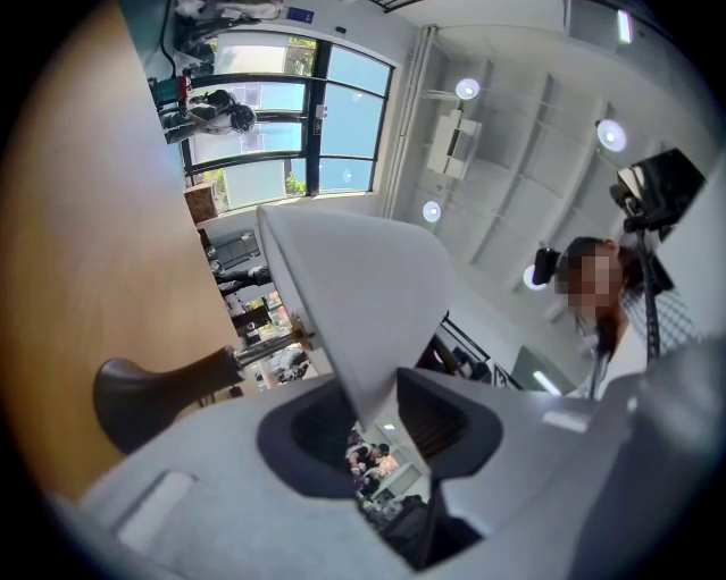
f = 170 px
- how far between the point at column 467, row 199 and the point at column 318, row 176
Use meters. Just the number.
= 3.75
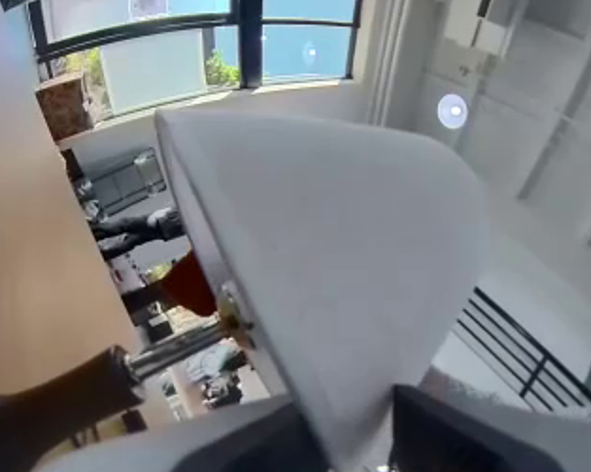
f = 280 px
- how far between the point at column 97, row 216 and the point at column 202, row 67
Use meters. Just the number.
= 2.23
